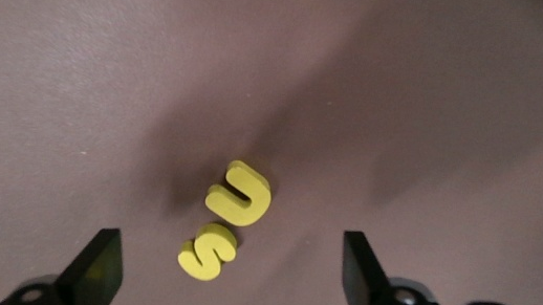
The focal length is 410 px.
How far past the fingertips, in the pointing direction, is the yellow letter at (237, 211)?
1.1 cm
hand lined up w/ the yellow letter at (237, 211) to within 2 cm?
yes
